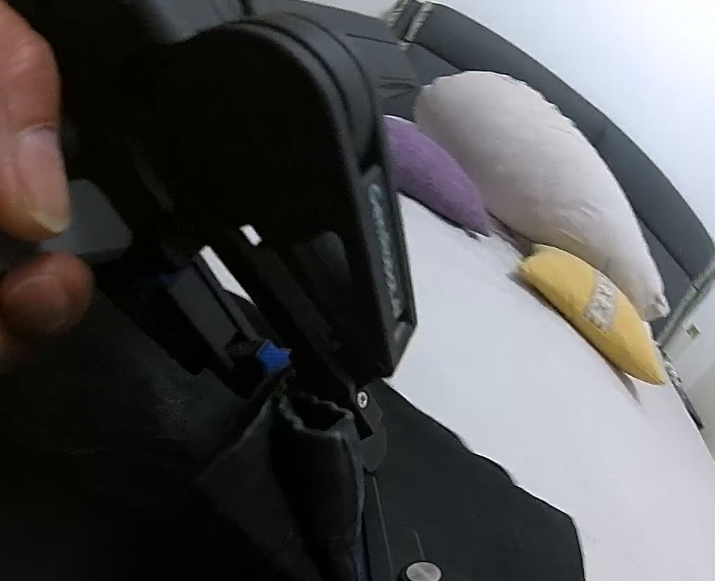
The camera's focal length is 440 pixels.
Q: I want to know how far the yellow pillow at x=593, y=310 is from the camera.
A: Approx. 34.8 inches.
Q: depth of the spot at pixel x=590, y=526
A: Approx. 12.5 inches.
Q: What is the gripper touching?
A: It seems to be gripping or touching a piece of dark fabric, though the dark view makes it hard to be certain.
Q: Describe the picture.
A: A black hand-held gripper, with a person's fingers at the left, is over dark fabric on a white-sheeted bed with purple, whitish and yellow pillows near a dark grey headboard.
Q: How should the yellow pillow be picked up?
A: Pinch a soft edge or corner firmly and lift it slowly, since it will squash and bend.
